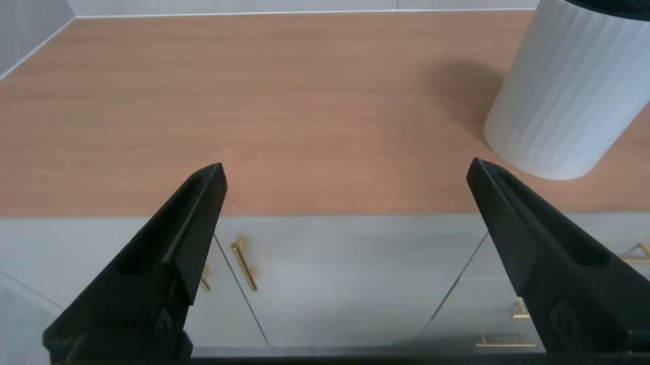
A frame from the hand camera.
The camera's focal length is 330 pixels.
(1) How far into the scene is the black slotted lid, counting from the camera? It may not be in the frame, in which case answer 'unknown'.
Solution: unknown
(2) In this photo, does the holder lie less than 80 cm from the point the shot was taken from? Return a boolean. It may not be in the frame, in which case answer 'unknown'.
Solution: True
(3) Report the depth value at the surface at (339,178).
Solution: Depth: 45 cm.
